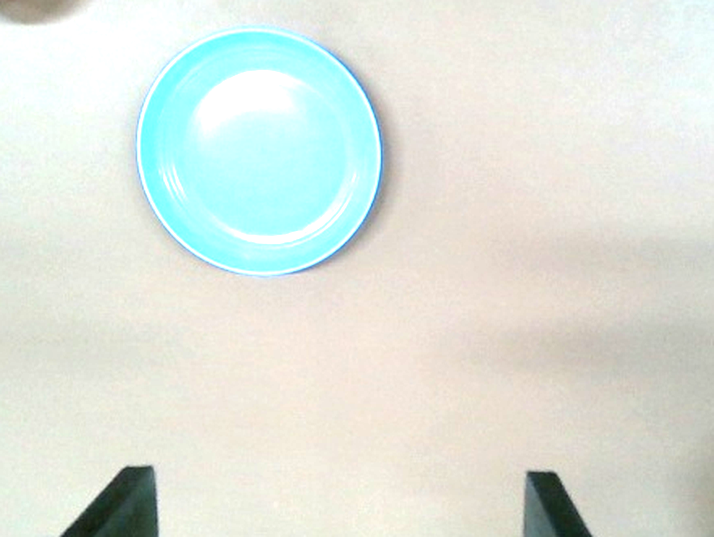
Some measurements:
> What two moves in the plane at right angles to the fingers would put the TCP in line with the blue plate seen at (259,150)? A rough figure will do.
0.09 m to the left, 0.11 m up
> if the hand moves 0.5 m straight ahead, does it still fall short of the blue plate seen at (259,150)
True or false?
false
